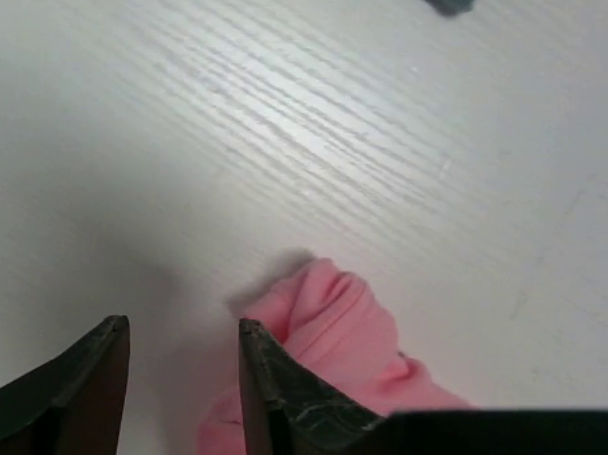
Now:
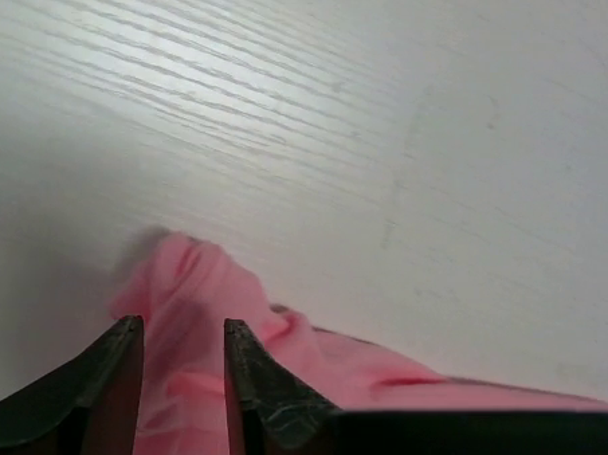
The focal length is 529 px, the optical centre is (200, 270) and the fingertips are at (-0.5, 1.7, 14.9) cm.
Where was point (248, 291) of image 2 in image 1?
[383, 332]
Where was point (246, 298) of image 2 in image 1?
[380, 338]
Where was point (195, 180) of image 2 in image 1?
[348, 215]
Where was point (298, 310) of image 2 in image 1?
[422, 361]
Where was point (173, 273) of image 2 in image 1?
[320, 296]
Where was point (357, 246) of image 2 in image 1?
[489, 311]
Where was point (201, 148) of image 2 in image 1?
[361, 186]
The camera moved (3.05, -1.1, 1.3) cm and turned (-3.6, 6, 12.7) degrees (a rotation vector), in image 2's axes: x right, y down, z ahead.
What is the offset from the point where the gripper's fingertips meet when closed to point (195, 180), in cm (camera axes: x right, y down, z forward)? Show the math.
Same point in image 1: (348, 215)
Lens distortion: small
Corrected for the turn = (348, 215) rotated by (3.6, -6, -12.7) degrees = (272, 158)
Disparity in x = 272 − 195 = 77 px
Pixels from centre = 272 − 200 = 72 px
Depth = (focal length × move right − pixels from centre × move ahead) ÷ disparity = (529 × 3.05 − 72 × 1.3) ÷ 77 = (1613.45 − 93.6) ÷ 77 = 1519.85 ÷ 77 = 19.7 cm
Right of the camera = (x − centre x) × depth ÷ focal length = (195 − 200) × 19.7 ÷ 529 = -0.2 cm
Down from the camera = (y − centre y) × depth ÷ focal length = (180 − 270) × 19.7 ÷ 529 = -3.4 cm
From the fingertips = (right, down, depth) − fingertips = (-0.2, -3.4, 19.7) − (-0.5, 1.7, 14.9) = (0.3, -5.1, 4.8) cm
Between the fingers? no
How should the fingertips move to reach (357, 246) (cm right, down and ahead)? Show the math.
Same point in image 1: (489, 311)
Lens distortion: small
Corrected for the turn = (489, 311) rotated by (3.6, -6, -12.7) degrees = (420, 221)
Disparity in x = 420 − 357 = 63 px
Pixels from centre = 420 − 200 = 220 px
Depth = (focal length × move right − pixels from centre × move ahead) ÷ disparity = (529 × 3.05 − 220 × 1.3) ÷ 63 = (1613.45 − 286) ÷ 63 = 1327.45 ÷ 63 = 21.1 cm
Right of the camera = (x − centre x) × depth ÷ focal length = (357 − 200) × 21.1 ÷ 529 = 6.3 cm
Down from the camera = (y − centre y) × depth ÷ focal length = (246 − 270) × 21.1 ÷ 529 = -1.0 cm
From the fingertips = (right, down, depth) − fingertips = (6.3, -1.0, 21.1) − (-0.5, 1.7, 14.9) = (6.8, -2.7, 6.2) cm
Between the fingers? no
